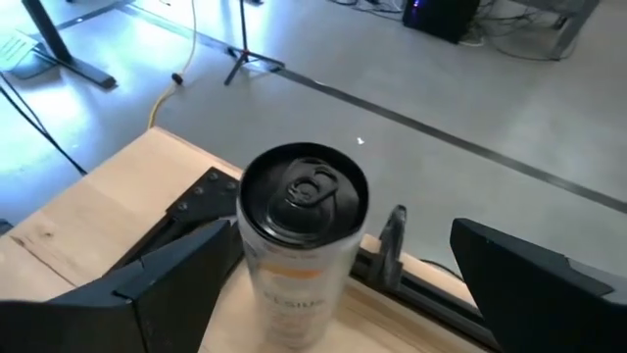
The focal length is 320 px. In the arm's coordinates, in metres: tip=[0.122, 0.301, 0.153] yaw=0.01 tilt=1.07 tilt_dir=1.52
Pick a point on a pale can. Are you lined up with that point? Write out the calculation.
Pale can: at (299, 249)
Going straight down, the gripper lands at: (336, 261)
Gap right in the image ≈ -0.015 m
Gap up in the image ≈ -0.001 m
Image right, in the arm's axes = (cos(yaw), sin(yaw)) = (cos(0.01), sin(0.01)) = (1.000, 0.010)
Image up, in the arm's axes = (-sin(yaw), cos(yaw)) = (-0.010, 1.000)
Move = gap right * image right + gap up * image up = -0.015 * (1.000, 0.010) + (-0.001) * (-0.010, 1.000) = (-0.015, -0.001) m
Target = tip + move = (0.122, 0.301) + (-0.015, -0.001) = (0.107, 0.300) m
Distance to move = sqrt((-0.015)^2 + (-0.001)^2) = 0.015 m
Lined up (within 0.02 m)? 0.015 < 0.02, so yes
